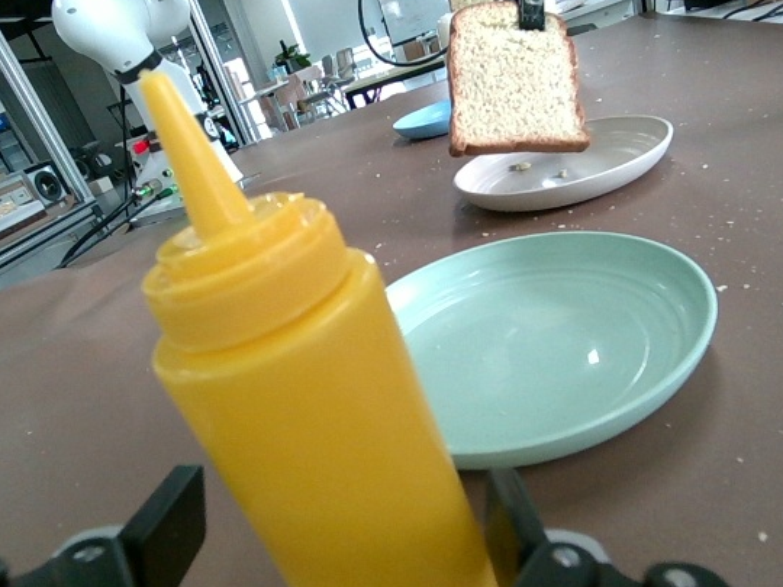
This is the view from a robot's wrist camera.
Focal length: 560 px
finger-to-yellow squeeze bottle at (309,410) gap (centimetres): 7.8
